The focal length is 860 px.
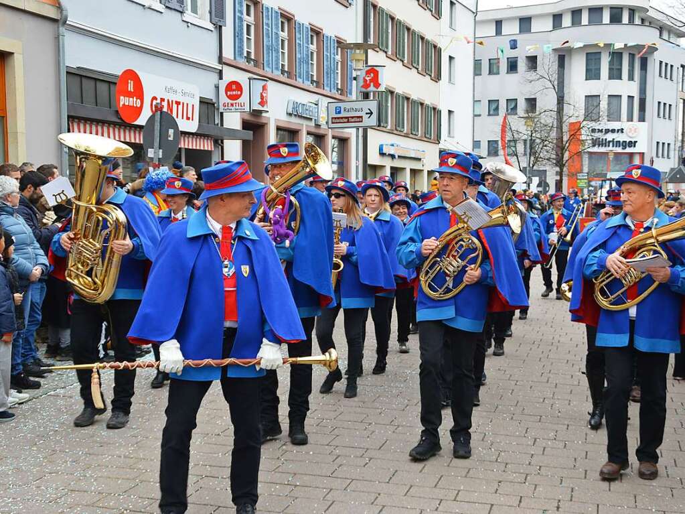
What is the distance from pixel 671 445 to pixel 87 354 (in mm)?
4526

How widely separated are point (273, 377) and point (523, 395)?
274 centimetres

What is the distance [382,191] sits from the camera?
9391 millimetres

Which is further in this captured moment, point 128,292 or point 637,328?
point 128,292

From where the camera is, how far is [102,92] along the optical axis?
16.3 metres

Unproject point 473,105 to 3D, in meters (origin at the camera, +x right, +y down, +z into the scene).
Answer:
(7.27, -8.43, 47.66)

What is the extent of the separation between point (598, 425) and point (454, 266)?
1.91 meters

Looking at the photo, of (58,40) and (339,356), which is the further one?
(58,40)

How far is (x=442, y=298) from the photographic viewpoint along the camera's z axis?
6027 millimetres

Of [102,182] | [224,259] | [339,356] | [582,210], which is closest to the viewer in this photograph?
[224,259]

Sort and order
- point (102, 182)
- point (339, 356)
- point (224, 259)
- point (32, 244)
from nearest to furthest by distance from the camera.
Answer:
point (224, 259) → point (102, 182) → point (32, 244) → point (339, 356)

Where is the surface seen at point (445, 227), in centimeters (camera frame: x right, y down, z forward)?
(75, -21, 623)

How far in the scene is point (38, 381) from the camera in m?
8.08

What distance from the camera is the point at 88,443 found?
246 inches

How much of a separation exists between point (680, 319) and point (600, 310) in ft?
1.68

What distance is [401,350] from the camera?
33.2ft

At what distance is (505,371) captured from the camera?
30.0 ft

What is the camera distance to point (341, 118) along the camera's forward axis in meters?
16.1

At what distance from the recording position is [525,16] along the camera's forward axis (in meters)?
78.1

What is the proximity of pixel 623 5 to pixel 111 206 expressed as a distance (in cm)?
7350

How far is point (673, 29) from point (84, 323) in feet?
200

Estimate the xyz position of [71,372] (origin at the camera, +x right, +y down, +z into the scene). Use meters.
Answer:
(-2.71, 1.16, 8.58)

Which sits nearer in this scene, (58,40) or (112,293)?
(112,293)
